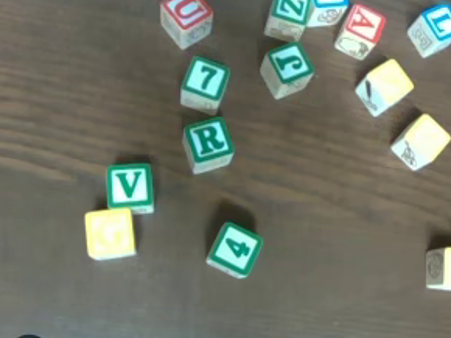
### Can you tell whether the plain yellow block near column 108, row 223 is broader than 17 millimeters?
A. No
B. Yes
B

